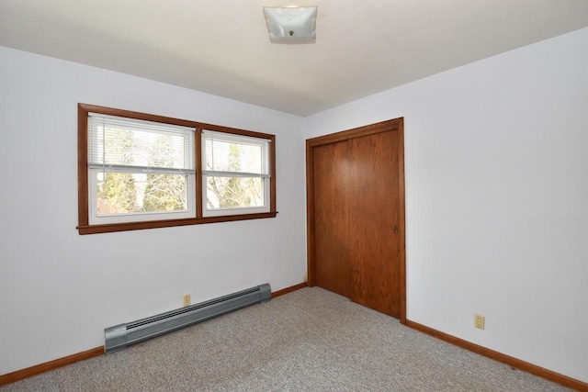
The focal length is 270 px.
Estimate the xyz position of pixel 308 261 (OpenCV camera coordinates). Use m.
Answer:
(0.20, 0.94, 3.81)

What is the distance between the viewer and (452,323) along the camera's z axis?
2.38 m

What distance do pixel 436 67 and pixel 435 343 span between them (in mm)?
2435

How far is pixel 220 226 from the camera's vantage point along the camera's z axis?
9.81 feet

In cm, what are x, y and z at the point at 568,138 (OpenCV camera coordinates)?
(188, -40, 182)

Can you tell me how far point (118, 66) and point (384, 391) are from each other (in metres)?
3.23

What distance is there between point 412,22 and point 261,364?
8.73 feet

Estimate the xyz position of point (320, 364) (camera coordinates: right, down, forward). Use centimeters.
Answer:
(21, 132, 209)

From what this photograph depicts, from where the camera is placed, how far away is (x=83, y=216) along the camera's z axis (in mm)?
2172

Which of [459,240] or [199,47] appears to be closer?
[199,47]

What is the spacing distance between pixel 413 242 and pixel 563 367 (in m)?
1.28

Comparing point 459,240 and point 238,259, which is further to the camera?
point 238,259

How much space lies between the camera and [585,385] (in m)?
1.76

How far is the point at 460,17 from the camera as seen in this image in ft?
5.39

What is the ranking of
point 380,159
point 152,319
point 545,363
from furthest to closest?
point 380,159, point 152,319, point 545,363

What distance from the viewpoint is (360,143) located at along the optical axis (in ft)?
10.4

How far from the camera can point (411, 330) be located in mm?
2580

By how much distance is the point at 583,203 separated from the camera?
5.81 feet

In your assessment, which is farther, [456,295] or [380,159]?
[380,159]

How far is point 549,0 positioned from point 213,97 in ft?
8.99

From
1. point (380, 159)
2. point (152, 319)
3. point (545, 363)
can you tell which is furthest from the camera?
point (380, 159)

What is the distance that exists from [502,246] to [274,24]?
7.65ft

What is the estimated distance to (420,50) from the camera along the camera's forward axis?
2.02m
